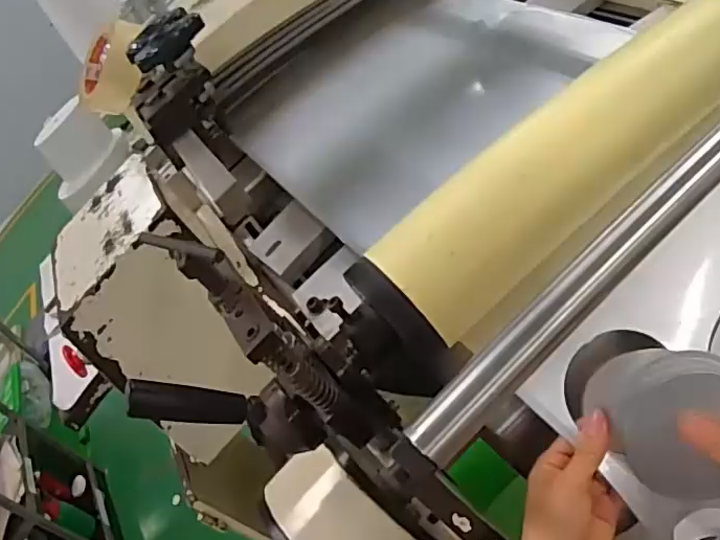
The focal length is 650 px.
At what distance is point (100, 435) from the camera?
8.643ft

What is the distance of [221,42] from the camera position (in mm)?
688

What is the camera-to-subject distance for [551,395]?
0.40m

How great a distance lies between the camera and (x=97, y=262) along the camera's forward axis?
0.57 m

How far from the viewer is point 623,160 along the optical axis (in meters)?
0.40

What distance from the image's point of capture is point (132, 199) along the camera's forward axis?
0.62 meters

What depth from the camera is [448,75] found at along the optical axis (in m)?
0.66

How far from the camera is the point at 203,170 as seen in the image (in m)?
0.46
